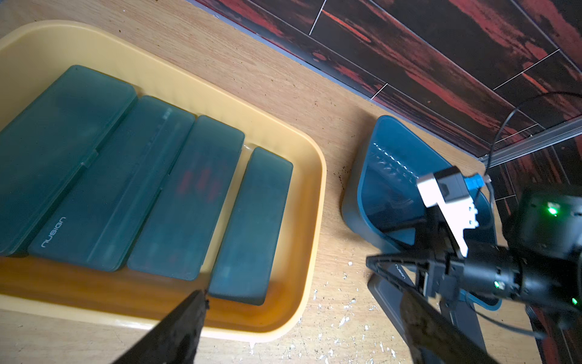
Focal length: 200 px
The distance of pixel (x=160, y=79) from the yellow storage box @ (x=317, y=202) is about 10 in.
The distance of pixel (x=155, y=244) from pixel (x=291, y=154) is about 8 in.
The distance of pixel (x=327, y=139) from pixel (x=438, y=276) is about 11 in.
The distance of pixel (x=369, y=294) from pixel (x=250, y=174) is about 11 in.
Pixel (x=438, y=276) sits 9 in from the camera.
